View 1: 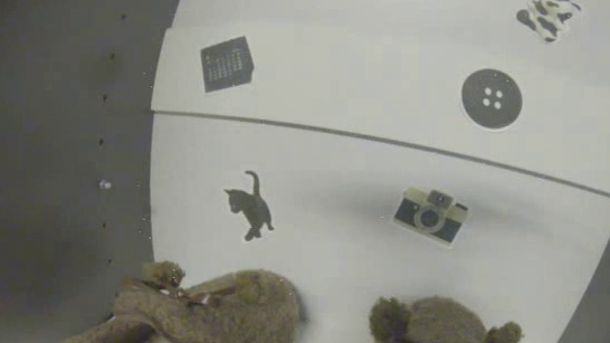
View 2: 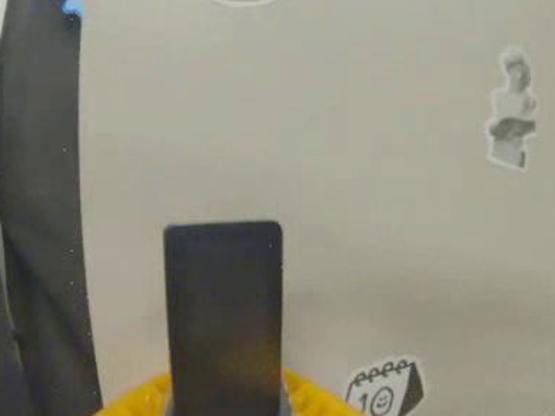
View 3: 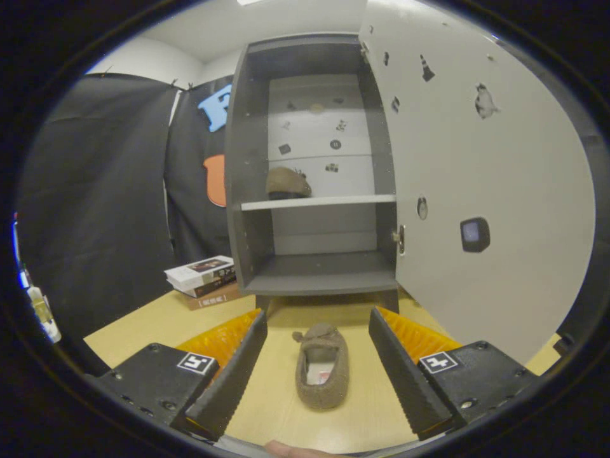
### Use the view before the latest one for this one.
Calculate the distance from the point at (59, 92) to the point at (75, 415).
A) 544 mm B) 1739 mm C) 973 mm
C

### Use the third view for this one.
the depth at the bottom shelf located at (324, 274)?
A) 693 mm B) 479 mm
B

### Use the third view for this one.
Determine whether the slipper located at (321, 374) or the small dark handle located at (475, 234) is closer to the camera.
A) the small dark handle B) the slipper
A

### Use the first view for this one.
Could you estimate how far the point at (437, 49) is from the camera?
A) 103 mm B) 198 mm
B

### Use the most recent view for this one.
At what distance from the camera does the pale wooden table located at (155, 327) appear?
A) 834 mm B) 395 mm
B

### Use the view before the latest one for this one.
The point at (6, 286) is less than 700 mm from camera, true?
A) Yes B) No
B

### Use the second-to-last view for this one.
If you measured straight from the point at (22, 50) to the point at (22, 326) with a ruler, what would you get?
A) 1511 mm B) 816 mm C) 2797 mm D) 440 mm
B

